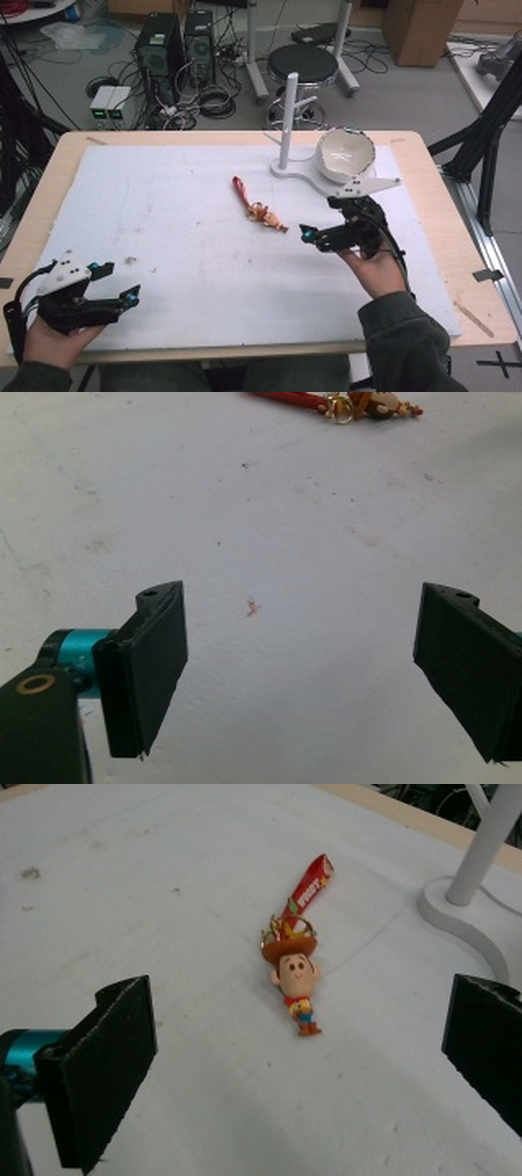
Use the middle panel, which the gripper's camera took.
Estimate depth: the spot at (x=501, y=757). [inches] Around 2.8 inches
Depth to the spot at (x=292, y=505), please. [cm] Around 26.5 centimetres
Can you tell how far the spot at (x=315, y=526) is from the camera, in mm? Around 248 millimetres
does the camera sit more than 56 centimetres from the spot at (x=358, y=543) No
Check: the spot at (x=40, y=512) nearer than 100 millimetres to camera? No
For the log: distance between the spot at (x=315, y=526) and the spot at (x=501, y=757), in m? Around 0.194 metres
